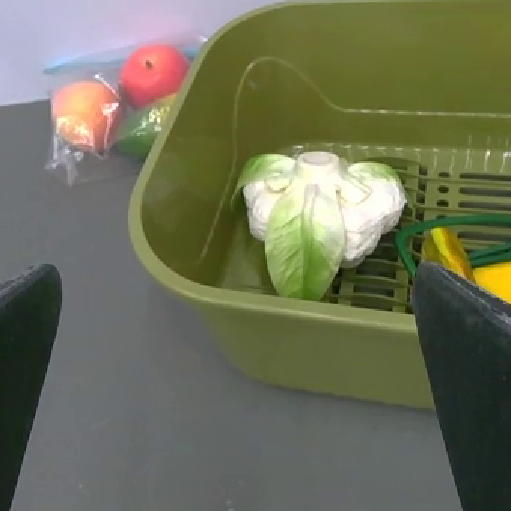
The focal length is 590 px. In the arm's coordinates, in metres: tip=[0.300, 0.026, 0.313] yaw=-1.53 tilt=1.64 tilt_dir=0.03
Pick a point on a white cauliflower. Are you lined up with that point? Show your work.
White cauliflower: pixel (318, 213)
Spot straight below the gripper: below the picture
Gap right in the picture ~ 0.019 m
Gap up in the picture ~ 0.183 m
Picture right, in the arm's axes = (cos(yaw), sin(yaw)) = (cos(-1.53), sin(-1.53)) = (0.041, -0.999)
Picture up, in the arm's axes = (-sin(yaw), cos(yaw)) = (0.999, 0.041)
Move = gap right * picture right + gap up * picture up = 0.019 * (0.041, -0.999) + 0.183 * (0.999, 0.041) = (0.184, -0.011) m
Goal = tip + move = (0.300, 0.026) + (0.184, -0.011) = (0.484, 0.015) m
Distance to move = sqrt(0.184**2 + (-0.011)**2) = 0.184 m
Lined up (within 0.02 m)? 0.184 >= 0.02, so no
